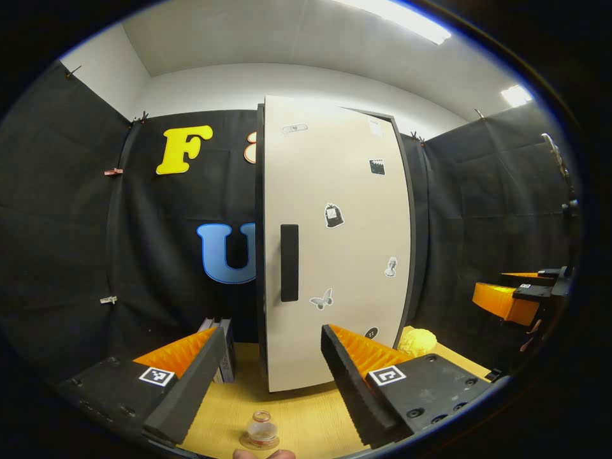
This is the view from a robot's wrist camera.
| camera-to-point at x=152, y=223 distance (centimetres) | 72.9 |
| measured depth of the point at x=162, y=299 (centimetres) | 72.3 |
| Euclidean distance the point at x=152, y=223 to the point at x=162, y=157 (centimetres) | 38.2 |
| the point at x=162, y=157 camera depth (centimetres) | 76.6 |
| the point at x=217, y=245 depth from viewpoint (centimetres) | 80.8 |
| the point at x=167, y=189 z-depth (centimetres) | 76.7 |
